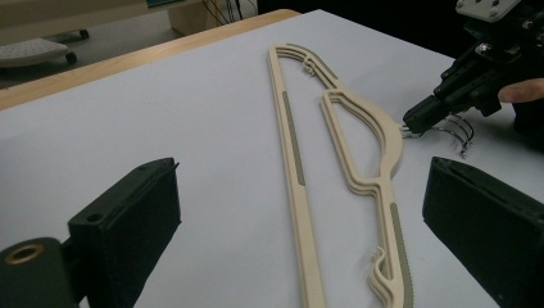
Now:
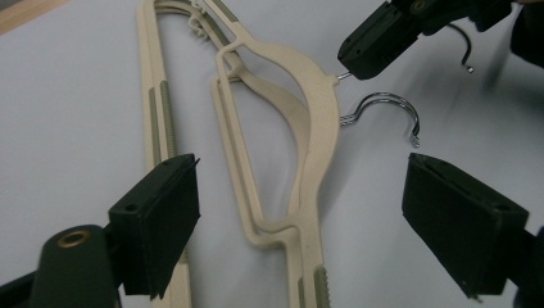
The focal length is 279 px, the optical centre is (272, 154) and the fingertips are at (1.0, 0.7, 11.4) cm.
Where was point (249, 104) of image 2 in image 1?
[347, 117]
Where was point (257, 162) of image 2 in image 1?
[353, 148]
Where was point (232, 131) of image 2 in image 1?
[337, 132]
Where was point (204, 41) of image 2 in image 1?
[312, 76]
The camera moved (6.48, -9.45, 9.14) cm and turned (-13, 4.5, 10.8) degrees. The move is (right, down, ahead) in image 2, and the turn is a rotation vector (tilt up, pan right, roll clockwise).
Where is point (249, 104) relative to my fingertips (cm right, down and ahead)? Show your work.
Match in image 1: (347, 117)
Lens distortion: small
Without the rotation = (347, 117) rotated by (13, -4.5, -10.8) degrees = (313, 39)
Disparity in y = 39 − 104 = -65 px
Pixels from centre = 39 − 154 = -115 px
Depth = (focal length × move down − pixels from centre × move ahead) ÷ disparity = (279 × (-9.45) − (-115) × 9.14) ÷ (-65) = (-2636.55 − (-1051.1)) ÷ (-65) = -1585.45 ÷ (-65) = 24.4 cm
Right of the camera = (x − centre x) × depth ÷ focal length = (249 − 272) × 24.4 ÷ 279 = -2.0 cm
Down from the camera = (y − centre y) × depth ÷ focal length = (104 − 154) × 24.4 ÷ 279 = -4.4 cm
From the fingertips = (right, down, depth) − fingertips = (-2.0, -4.4, 24.4) − (1.0, 0.7, 11.4) = (-3.0, -5.1, 13.0) cm
Would the fingertips close on that exact spot? no
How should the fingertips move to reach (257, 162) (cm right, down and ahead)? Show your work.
Match in image 1: (353, 148)
Lens distortion: small
Without the rotation = (353, 148) rotated by (13, -4.5, -10.8) degrees = (324, 71)
Disparity in y = 71 − 162 = -91 px
Pixels from centre = 71 − 154 = -83 px
Depth = (focal length × move down − pixels from centre × move ahead) ÷ disparity = (279 × (-9.45) − (-83) × 9.14) ÷ (-91) = (-2636.55 − (-758.62)) ÷ (-91) = -1877.93 ÷ (-91) = 20.6 cm
Right of the camera = (x − centre x) × depth ÷ focal length = (257 − 272) × 20.6 ÷ 279 = -1.1 cm
Down from the camera = (y − centre y) × depth ÷ focal length = (162 − 154) × 20.6 ÷ 279 = 0.6 cm
From the fingertips = (right, down, depth) − fingertips = (-1.1, 0.6, 20.6) − (1.0, 0.7, 11.4) = (-2.1, -0.1, 9.2) cm
Would the fingertips close on that exact spot? no
